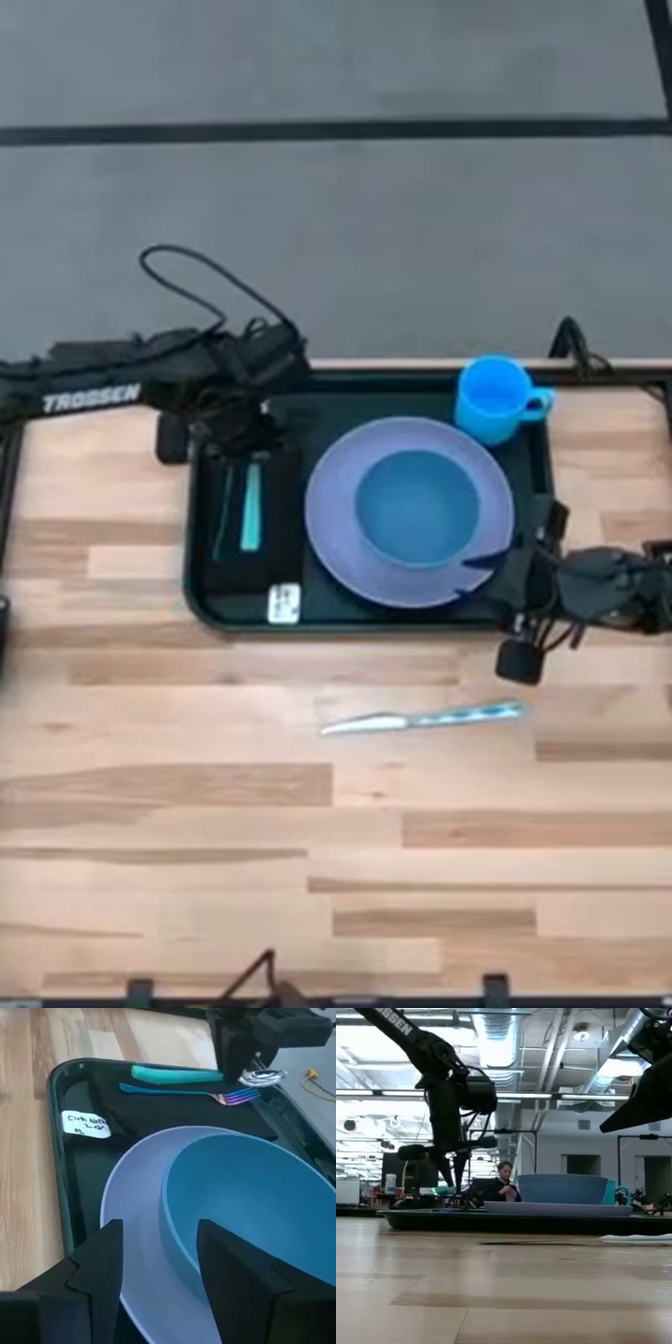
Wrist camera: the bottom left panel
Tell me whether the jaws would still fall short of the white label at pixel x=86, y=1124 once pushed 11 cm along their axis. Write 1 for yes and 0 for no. 1
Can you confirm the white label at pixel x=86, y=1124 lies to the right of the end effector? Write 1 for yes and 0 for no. 0
